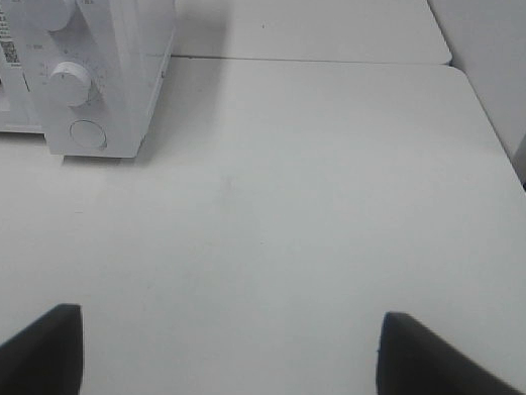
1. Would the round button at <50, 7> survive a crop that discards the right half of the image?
yes
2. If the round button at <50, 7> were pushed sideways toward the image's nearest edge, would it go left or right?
left
